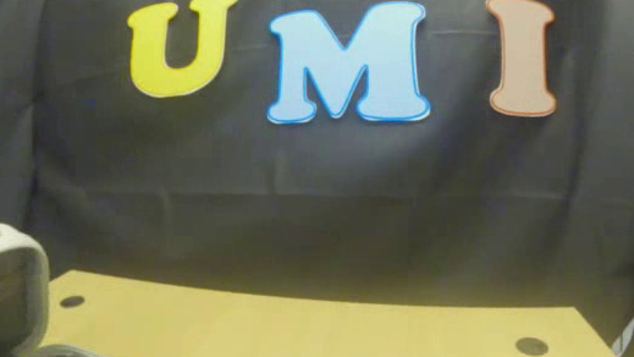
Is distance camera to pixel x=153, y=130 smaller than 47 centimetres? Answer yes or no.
No.
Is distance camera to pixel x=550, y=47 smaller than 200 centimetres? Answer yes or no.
Yes.
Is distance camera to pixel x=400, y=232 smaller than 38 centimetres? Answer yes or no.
No.
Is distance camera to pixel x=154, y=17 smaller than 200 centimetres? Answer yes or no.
Yes.
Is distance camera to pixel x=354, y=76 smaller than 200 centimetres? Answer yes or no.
Yes.
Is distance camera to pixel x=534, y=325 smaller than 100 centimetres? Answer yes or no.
Yes.
